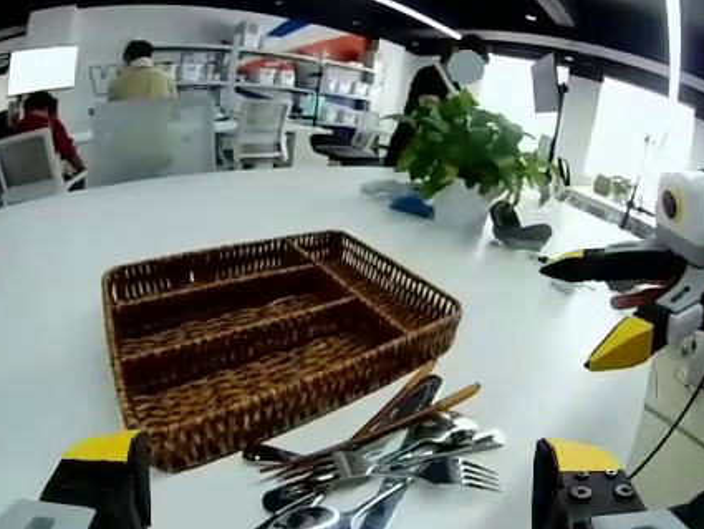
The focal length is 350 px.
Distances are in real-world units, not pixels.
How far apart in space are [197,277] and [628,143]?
481.7 centimetres

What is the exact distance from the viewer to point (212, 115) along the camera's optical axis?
3.492ft

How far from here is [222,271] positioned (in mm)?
439

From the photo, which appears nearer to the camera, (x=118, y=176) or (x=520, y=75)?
(x=118, y=176)

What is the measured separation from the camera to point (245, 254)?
453 mm

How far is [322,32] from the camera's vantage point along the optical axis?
13.813 ft

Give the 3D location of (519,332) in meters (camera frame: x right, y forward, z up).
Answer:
(0.233, 0.442, -0.094)

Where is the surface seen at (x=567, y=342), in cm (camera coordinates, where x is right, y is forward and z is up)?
(31.5, 43.3, -11.2)

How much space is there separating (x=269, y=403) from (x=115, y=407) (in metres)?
0.150

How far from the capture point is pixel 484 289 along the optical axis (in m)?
0.548

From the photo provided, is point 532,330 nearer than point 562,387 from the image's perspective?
No

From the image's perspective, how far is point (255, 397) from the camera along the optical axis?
0.226m

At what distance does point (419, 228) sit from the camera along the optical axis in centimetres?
77.5

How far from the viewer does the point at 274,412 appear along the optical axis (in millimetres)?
240

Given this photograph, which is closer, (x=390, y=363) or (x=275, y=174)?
(x=390, y=363)

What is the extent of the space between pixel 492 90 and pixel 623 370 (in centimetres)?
495.6

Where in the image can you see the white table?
[12,339]

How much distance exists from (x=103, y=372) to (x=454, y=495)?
1.095 ft
